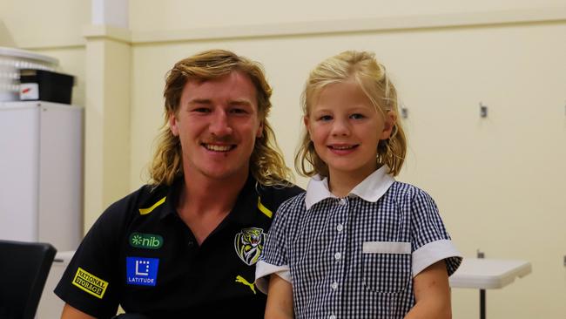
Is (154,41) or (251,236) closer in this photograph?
(251,236)

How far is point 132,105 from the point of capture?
17.3 ft

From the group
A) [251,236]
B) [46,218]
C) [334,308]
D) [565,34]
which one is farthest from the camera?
[46,218]

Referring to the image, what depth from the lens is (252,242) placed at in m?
1.92

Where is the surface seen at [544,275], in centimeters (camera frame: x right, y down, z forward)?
(135, 60, 427)

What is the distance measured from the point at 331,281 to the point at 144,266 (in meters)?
0.51

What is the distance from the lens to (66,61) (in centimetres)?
540

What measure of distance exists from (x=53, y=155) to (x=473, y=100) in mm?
2546

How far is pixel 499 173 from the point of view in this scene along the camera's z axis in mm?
4348

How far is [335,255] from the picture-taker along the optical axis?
1.62 metres

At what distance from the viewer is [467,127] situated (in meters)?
4.40

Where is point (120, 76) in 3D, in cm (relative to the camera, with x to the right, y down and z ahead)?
(-102, -52, 521)

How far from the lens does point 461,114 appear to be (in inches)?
174

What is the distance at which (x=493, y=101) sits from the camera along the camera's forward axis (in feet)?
14.3

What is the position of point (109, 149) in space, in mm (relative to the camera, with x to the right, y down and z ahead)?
(-1088, -63, 5180)

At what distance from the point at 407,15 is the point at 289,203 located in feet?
9.87

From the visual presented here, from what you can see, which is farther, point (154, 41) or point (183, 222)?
point (154, 41)

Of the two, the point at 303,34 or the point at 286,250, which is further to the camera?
the point at 303,34

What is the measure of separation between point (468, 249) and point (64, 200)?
2.49m

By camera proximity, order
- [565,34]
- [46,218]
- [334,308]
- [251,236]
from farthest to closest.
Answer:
[46,218], [565,34], [251,236], [334,308]

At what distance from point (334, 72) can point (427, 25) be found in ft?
9.60

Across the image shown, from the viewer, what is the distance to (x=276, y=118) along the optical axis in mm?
4852

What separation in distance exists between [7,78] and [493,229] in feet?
9.85
